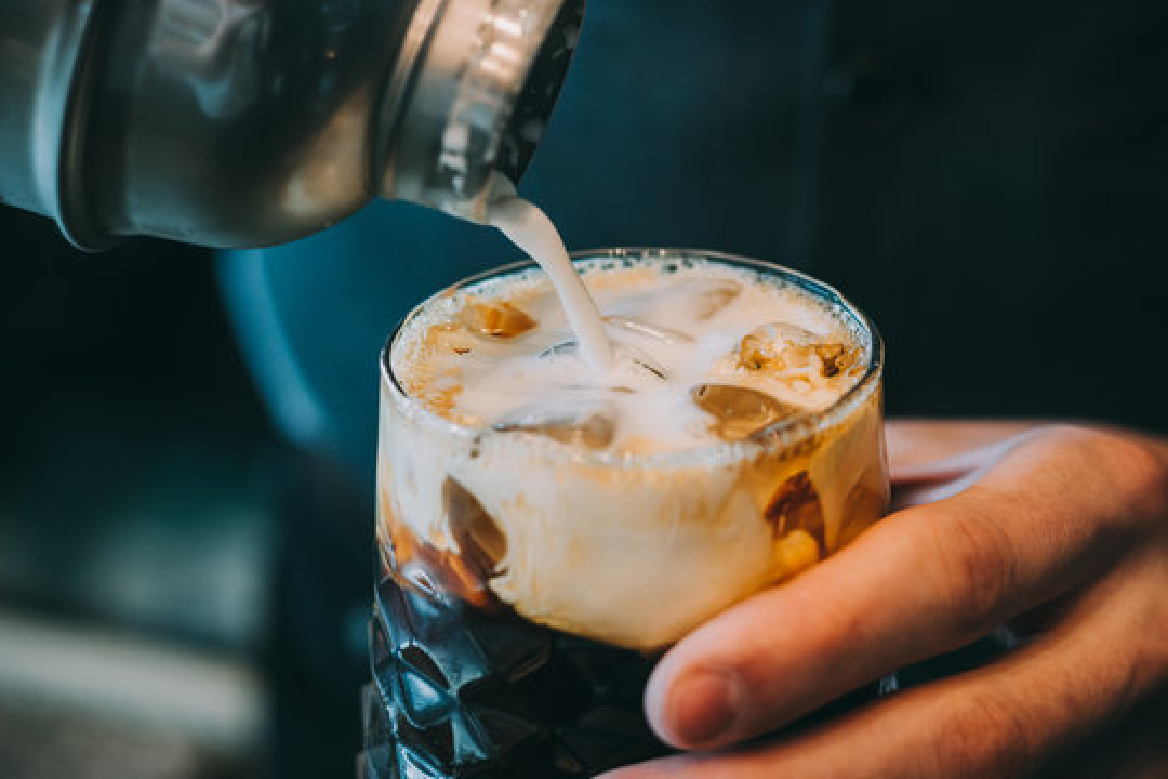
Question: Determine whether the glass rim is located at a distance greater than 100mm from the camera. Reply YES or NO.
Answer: YES

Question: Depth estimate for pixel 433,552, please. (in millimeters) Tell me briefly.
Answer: From the viewpoint of this photo, pixel 433,552 is 298mm away.

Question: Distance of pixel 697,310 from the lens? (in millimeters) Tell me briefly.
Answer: In camera coordinates, pixel 697,310 has a depth of 341mm.

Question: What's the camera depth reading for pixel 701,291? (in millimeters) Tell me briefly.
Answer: The estimated depth of pixel 701,291 from the camera is 349mm.

